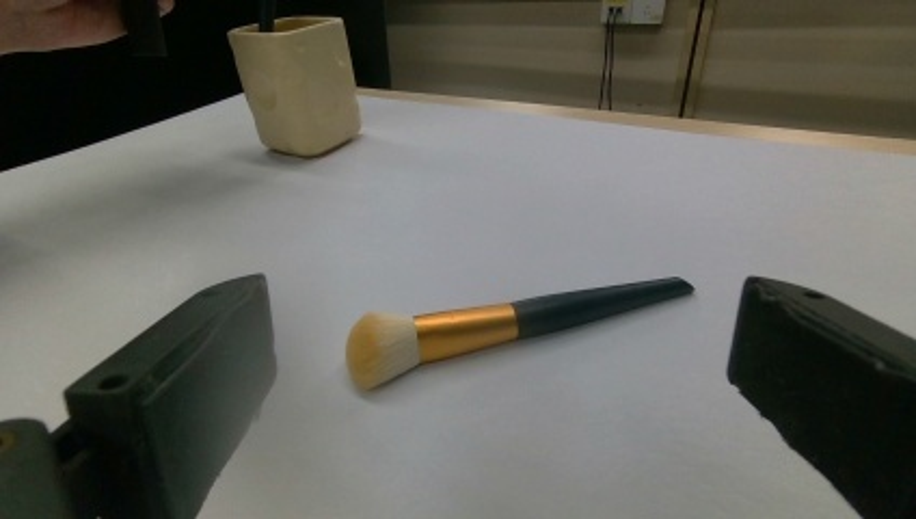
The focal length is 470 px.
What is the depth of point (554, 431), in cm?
18.0
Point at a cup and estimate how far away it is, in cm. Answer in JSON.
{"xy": [294, 63], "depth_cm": 38.5}
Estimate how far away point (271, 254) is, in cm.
30.2
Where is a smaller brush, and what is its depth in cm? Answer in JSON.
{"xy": [396, 342], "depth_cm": 19.9}
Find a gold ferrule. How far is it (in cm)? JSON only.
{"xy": [456, 331], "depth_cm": 21.0}
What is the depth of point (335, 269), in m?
0.283
